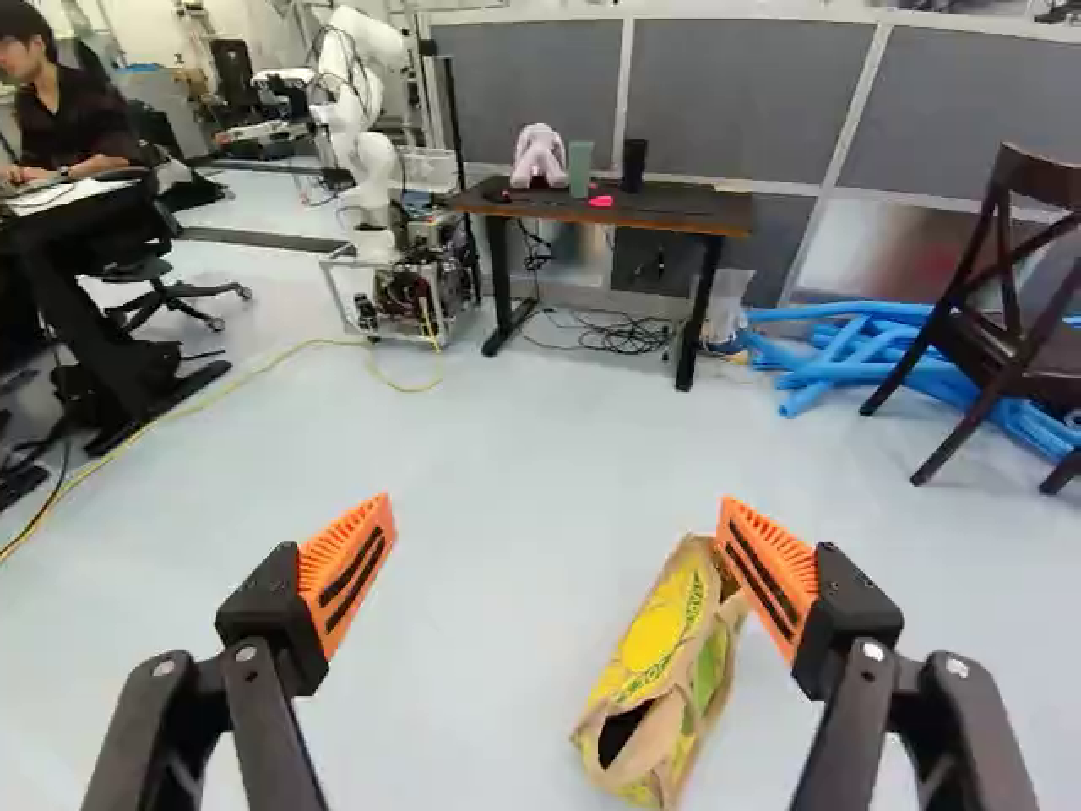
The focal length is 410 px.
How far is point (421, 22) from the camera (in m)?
1.65
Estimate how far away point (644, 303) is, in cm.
210.7
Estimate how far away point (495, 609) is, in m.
0.99
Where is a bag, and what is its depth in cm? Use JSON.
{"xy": [659, 696], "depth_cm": 62.2}
